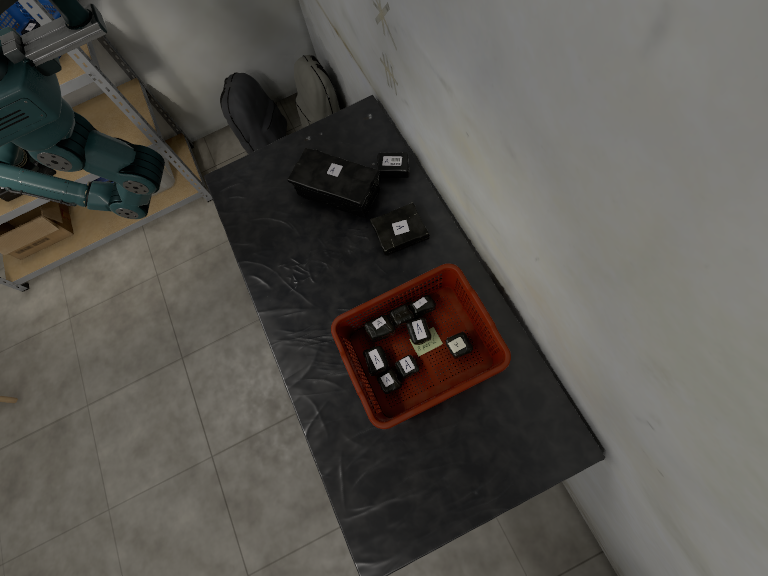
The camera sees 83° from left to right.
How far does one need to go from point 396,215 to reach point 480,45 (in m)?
0.655

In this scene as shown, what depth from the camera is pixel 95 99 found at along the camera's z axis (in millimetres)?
2122

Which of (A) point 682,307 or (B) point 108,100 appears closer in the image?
(A) point 682,307

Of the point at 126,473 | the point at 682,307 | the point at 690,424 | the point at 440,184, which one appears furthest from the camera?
the point at 126,473

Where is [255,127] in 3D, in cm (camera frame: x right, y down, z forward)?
(-66.7, -83.3, 226.7)

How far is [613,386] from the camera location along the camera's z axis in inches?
34.98

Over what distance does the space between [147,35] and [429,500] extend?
7.452ft

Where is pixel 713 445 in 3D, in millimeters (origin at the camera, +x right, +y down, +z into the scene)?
(498, 238, 660)

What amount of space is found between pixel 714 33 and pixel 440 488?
1047mm

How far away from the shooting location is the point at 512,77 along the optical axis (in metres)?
0.699

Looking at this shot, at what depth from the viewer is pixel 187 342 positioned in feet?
7.086

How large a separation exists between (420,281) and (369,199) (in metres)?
0.345

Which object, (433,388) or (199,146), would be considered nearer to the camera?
(433,388)

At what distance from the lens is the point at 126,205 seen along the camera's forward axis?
1.118 meters

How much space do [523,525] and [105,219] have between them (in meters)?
2.514

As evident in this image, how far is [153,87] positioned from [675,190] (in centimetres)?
246.8

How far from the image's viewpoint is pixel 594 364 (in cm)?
92.4

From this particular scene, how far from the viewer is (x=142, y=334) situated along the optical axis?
220.6cm

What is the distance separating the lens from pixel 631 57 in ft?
1.528

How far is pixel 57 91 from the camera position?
2.716 feet

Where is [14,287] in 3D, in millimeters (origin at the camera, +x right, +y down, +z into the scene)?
(-1972, -3, 2332)

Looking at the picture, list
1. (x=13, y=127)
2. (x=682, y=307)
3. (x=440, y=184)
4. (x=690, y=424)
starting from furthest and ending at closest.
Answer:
(x=440, y=184), (x=13, y=127), (x=690, y=424), (x=682, y=307)

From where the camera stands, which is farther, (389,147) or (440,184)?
(389,147)
